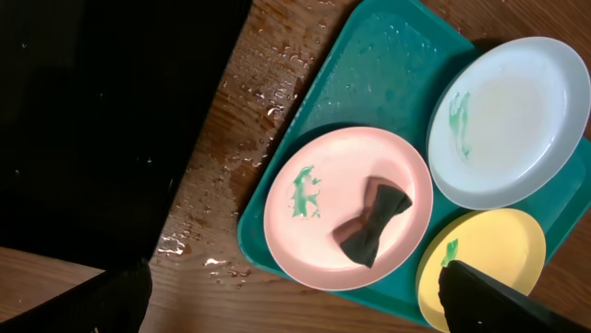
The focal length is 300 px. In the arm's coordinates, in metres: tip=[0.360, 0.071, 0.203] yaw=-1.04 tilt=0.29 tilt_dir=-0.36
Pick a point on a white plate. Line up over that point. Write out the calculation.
White plate: at (511, 120)
Going straight down, the gripper lands at: (247, 143)
Gap right in the image ≈ 0.295 m
Gap up in the image ≈ 0.018 m
Image right, in the arm's axes = (cos(yaw), sin(yaw)) = (cos(-1.04), sin(-1.04)) = (0.506, -0.862)
Image up, in the arm's axes = (-sin(yaw), cos(yaw)) = (0.862, 0.506)
Move = gap right × image right + gap up × image up = 0.295 × (0.506, -0.862) + 0.018 × (0.862, 0.506) = (0.165, -0.245) m
Goal = tip + move = (0.360, 0.071) + (0.165, -0.245) = (0.525, -0.174) m
Distance to move = √(0.165² + (-0.245)²) = 0.295 m
Lined up before the move (within 0.02 m)? 0.295 ≥ 0.02, so no
